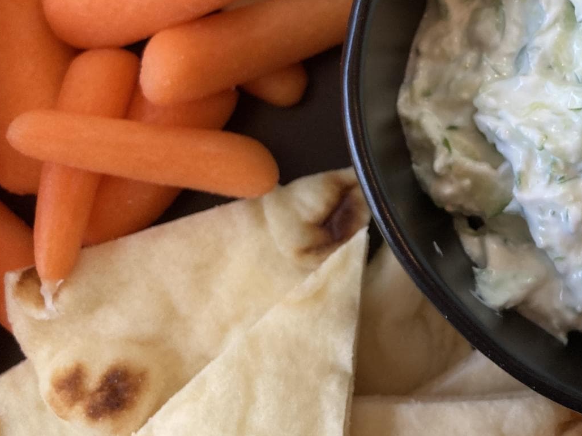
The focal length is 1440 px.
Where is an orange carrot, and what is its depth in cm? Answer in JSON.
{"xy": [149, 151], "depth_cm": 29.9}
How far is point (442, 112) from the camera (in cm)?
27.4
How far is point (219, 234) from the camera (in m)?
0.308
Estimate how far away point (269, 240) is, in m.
0.309
